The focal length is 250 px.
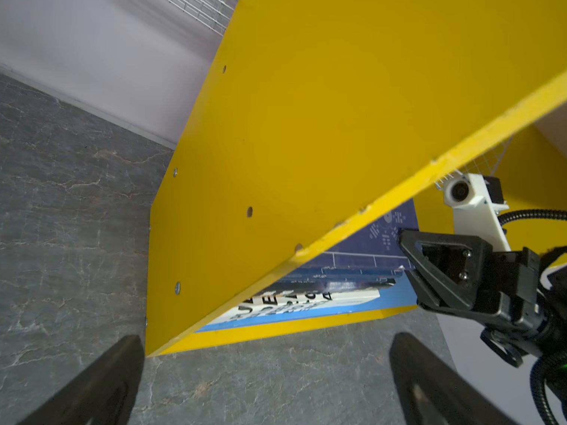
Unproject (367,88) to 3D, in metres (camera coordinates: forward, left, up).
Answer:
(0.088, -0.028, 0.040)

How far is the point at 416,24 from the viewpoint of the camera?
0.078m

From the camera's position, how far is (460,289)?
0.241m

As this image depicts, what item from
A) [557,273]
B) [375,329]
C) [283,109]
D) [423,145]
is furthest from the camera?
[375,329]

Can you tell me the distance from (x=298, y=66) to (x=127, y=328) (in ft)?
1.098

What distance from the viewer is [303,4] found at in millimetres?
126

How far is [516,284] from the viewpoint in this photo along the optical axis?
23.0 cm

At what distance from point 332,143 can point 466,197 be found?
26.6cm

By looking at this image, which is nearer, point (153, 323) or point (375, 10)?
point (375, 10)

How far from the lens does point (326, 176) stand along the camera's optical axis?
9.9 cm

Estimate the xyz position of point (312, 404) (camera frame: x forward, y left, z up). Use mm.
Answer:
(404, -44, -280)

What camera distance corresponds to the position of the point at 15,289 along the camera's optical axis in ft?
0.823

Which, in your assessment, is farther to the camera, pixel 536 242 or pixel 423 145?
pixel 536 242

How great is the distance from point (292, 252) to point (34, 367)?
0.314m

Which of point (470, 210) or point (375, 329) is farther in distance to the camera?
point (375, 329)

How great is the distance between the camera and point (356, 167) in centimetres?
8.9

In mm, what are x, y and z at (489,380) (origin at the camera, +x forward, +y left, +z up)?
(670, -500, -385)

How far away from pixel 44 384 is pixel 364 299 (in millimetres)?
353

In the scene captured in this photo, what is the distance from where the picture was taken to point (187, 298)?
0.204m

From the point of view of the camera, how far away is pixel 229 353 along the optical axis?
361 millimetres

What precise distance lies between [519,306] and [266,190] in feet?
0.781

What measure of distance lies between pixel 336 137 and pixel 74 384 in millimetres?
109

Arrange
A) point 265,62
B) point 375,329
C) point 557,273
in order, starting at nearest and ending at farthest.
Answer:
1. point 265,62
2. point 557,273
3. point 375,329
